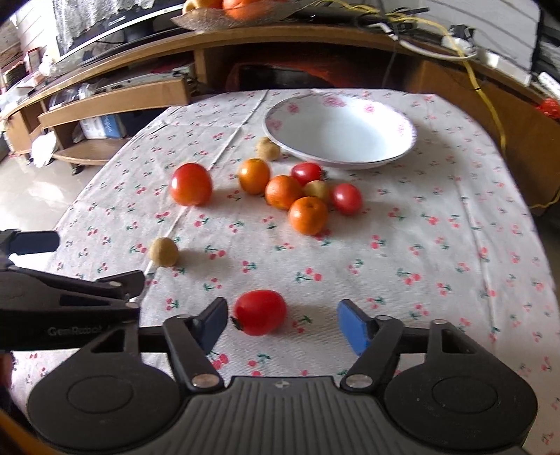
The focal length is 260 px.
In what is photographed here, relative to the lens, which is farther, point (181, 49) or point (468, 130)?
point (181, 49)

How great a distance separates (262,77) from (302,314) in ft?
1.59

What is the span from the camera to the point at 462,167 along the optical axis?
27.1 centimetres

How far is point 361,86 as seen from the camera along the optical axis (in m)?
0.45

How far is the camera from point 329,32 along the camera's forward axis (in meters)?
0.31

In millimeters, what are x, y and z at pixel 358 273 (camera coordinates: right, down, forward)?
(59, 24, 196)

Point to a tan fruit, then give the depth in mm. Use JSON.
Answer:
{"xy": [163, 251], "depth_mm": 196}

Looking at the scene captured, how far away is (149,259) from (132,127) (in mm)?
653

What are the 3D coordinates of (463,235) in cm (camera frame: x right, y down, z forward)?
(17.6, -0.8, 20.9)

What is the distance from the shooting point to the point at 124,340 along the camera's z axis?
0.242 ft

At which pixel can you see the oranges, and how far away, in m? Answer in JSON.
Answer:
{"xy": [308, 214], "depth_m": 0.208}

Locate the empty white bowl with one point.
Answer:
(400, 152)

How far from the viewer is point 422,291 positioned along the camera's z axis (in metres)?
0.18

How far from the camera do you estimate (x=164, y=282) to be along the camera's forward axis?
0.20m

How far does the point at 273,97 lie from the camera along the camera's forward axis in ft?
1.33

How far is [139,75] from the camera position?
0.44 metres

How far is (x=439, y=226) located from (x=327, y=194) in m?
0.12

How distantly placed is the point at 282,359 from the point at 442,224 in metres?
0.19

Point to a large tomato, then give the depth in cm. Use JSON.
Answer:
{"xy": [191, 184], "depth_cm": 22.5}

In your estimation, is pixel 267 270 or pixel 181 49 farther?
pixel 181 49

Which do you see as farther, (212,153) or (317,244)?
(212,153)
